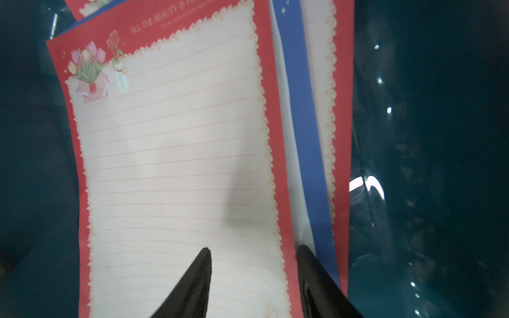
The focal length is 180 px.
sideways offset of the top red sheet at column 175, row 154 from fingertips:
Left 49 mm.
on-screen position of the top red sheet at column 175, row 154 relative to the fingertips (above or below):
Above.
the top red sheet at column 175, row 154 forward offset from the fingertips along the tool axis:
38 mm.
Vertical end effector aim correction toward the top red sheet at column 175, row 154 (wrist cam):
Up.
